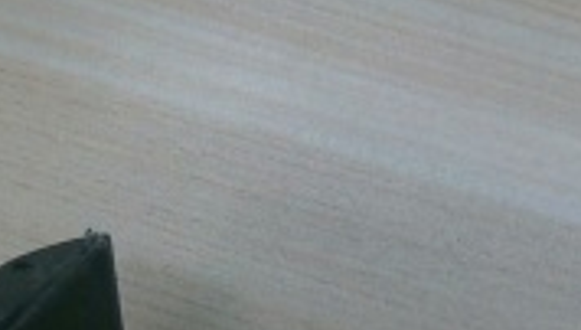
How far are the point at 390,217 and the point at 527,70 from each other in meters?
0.036

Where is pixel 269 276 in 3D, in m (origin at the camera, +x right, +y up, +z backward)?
(-0.003, -0.016, -0.105)

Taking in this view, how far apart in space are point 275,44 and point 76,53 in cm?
3.5

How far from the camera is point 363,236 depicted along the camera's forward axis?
10.6cm

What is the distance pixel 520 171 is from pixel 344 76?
34 mm

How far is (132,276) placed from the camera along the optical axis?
0.355 feet

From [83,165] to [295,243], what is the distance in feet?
0.122

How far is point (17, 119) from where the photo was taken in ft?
0.414

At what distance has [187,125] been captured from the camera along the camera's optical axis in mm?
121

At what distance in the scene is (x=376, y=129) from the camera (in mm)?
115

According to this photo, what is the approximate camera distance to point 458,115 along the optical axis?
0.115m

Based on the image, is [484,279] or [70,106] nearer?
[484,279]

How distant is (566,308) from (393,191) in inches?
1.24

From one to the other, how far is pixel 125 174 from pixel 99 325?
42mm

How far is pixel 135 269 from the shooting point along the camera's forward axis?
10.8 cm

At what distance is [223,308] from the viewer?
0.103 metres

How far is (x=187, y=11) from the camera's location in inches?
5.27

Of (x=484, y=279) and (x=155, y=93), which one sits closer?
(x=484, y=279)

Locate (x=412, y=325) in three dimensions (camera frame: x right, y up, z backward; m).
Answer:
(0.017, -0.023, -0.098)

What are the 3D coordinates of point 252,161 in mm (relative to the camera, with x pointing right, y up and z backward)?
(-5, 0, -115)
